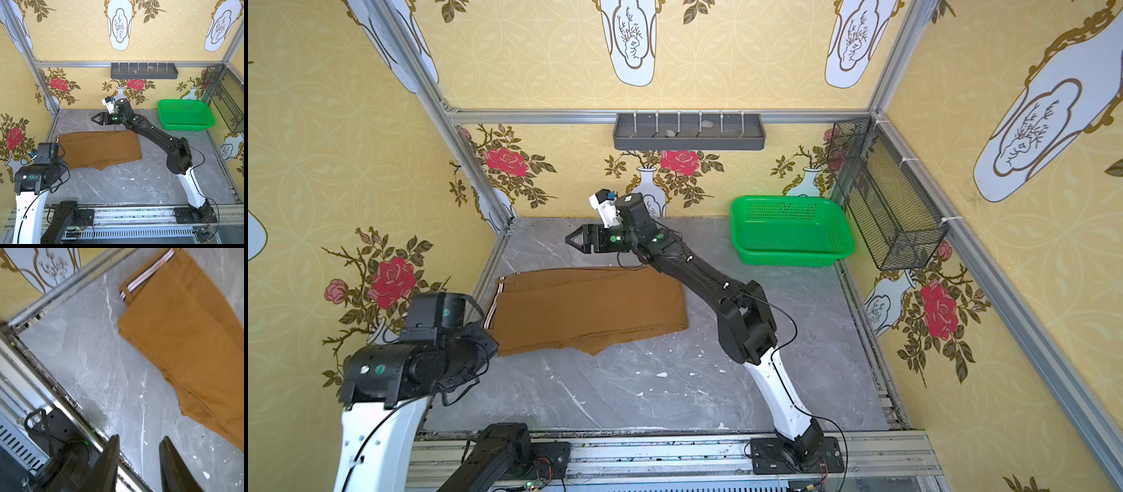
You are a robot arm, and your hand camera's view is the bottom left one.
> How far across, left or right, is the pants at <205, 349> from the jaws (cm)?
18.3 centimeters to the right.
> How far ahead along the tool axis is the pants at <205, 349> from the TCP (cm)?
28.3 centimeters.
